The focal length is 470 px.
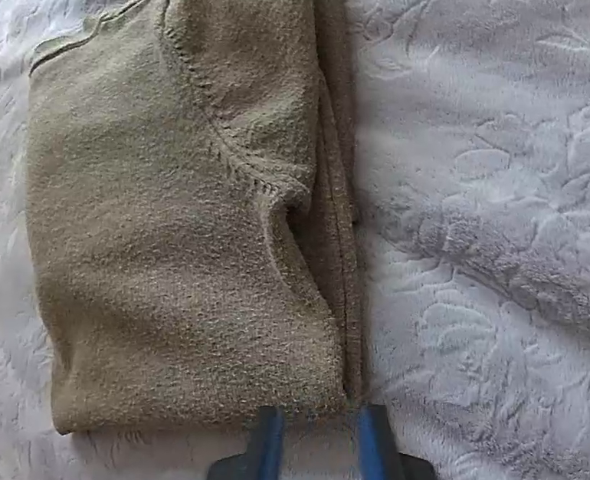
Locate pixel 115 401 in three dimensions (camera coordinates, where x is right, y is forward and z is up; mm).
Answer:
(-89, 209, -76)

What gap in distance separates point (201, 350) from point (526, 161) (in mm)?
151

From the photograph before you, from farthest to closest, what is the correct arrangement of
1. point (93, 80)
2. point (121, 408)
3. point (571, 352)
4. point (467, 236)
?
point (93, 80) > point (121, 408) > point (467, 236) > point (571, 352)

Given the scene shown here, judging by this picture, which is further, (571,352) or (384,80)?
(384,80)

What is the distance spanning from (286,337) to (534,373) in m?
0.093

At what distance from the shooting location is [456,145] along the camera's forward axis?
0.186 m

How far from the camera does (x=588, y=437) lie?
0.128 m

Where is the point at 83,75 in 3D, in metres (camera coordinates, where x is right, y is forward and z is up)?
(-0.136, 0.272, 0.110)

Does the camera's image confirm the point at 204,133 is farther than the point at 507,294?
Yes

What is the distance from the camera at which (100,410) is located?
8.40 inches

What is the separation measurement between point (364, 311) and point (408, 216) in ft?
0.141

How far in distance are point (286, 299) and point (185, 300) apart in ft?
0.145

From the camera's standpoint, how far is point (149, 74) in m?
0.239

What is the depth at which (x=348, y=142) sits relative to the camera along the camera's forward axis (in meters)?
0.211

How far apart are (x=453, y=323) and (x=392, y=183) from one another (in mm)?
65

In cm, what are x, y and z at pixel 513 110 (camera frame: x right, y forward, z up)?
(8.9, 17.5, 5.6)

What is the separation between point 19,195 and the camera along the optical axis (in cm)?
34.8

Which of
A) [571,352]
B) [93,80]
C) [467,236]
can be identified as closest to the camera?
[571,352]

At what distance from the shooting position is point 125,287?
21.0cm

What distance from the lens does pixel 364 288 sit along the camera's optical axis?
19.1cm

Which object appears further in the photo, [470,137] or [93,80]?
[93,80]

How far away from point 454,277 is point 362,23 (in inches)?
5.36

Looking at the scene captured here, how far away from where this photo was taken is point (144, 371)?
0.203 metres
